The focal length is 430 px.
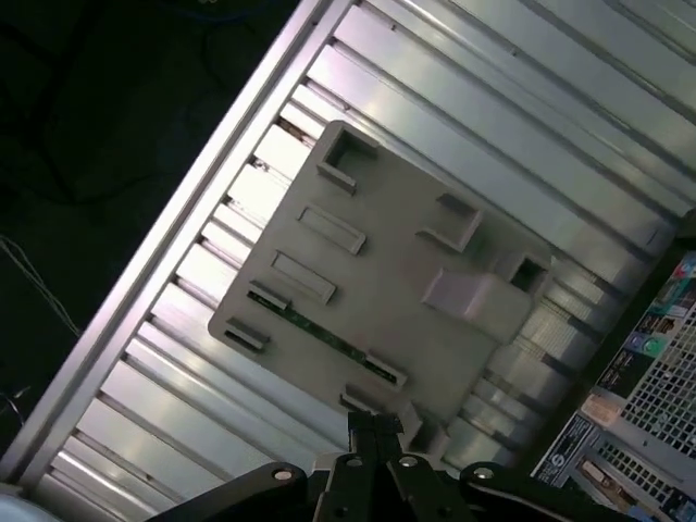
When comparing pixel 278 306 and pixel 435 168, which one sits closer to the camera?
pixel 278 306

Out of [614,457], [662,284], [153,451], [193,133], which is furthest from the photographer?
[193,133]

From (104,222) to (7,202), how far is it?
273mm

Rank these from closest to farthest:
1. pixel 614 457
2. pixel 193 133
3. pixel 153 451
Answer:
pixel 614 457
pixel 153 451
pixel 193 133

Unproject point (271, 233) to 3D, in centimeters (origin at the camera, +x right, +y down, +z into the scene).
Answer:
(-6.3, -2.7, 35.3)

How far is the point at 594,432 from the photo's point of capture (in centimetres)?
33.8

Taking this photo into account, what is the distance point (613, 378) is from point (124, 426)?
405mm

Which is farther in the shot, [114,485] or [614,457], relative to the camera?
[114,485]

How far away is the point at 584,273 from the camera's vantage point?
36.4 cm

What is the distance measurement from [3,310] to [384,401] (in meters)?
1.291

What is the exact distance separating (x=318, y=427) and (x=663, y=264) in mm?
315

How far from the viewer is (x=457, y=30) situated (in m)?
0.356

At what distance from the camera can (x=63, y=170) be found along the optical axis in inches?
45.79

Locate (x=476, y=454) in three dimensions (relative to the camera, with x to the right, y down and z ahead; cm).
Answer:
(11.1, 16.2, 36.9)

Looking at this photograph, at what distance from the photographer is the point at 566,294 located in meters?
0.364

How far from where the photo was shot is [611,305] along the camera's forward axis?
0.364m

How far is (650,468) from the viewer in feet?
0.887

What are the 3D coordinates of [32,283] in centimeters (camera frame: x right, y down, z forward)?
(-87.9, 4.7, 118.4)

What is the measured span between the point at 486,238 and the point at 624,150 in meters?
0.141

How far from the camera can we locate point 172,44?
1.156 metres

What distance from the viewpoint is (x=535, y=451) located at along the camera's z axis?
1.158 feet

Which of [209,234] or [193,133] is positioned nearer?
[209,234]

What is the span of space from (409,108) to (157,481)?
1.268ft
